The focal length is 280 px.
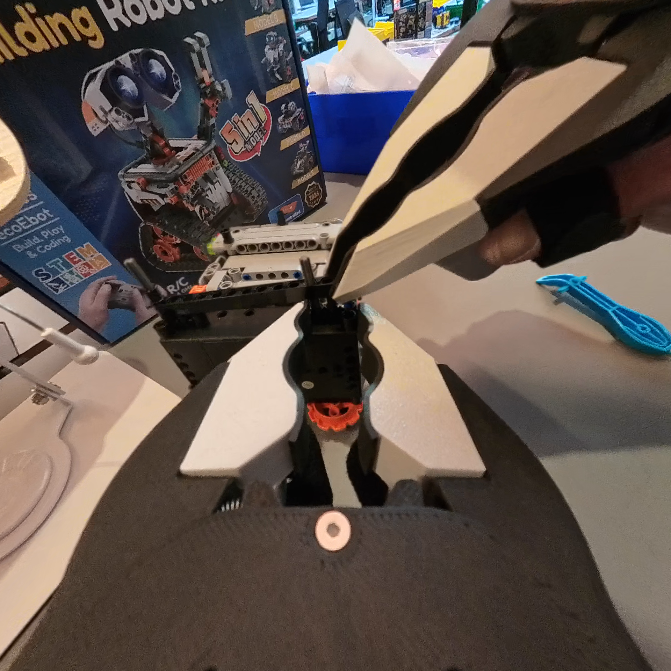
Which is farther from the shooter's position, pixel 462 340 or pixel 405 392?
pixel 462 340

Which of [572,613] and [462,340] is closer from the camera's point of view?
[572,613]

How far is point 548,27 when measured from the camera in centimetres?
8.7

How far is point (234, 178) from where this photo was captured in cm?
29.3

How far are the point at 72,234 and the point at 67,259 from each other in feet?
0.070

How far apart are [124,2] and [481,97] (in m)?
0.260

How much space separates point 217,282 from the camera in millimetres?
168

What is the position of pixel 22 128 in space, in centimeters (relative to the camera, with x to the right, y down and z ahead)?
(-20.8, -13.8, 18.7)

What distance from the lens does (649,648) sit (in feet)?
0.402

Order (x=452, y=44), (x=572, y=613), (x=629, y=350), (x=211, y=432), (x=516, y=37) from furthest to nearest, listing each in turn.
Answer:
(x=629, y=350)
(x=452, y=44)
(x=516, y=37)
(x=211, y=432)
(x=572, y=613)

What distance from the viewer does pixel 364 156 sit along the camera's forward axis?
16.04 inches

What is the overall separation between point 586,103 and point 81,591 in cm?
14.6

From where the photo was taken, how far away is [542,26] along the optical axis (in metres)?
0.089

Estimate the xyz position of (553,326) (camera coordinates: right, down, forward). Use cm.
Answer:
(17.5, -0.7, 22.6)

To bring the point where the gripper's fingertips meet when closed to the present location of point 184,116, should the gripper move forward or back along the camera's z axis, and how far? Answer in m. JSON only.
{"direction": "forward", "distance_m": 0.090}

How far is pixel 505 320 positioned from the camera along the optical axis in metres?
0.237

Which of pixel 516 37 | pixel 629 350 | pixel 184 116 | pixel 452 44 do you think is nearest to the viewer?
pixel 516 37

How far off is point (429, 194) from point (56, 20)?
0.269 metres

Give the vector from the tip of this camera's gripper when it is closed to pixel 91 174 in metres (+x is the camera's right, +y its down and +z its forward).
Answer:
(-0.190, -0.110, 0.068)

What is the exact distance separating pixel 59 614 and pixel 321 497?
0.489 ft

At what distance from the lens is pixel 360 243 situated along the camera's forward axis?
111 mm

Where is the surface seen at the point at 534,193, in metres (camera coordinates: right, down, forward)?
(0.059, -0.042, 0.083)

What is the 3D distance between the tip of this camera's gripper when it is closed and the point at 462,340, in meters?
0.134

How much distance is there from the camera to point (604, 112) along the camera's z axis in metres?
0.067

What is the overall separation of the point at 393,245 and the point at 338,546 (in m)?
0.090

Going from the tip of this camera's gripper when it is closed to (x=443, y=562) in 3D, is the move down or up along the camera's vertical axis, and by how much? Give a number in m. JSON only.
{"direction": "down", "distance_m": 0.052}

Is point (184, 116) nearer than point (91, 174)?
No
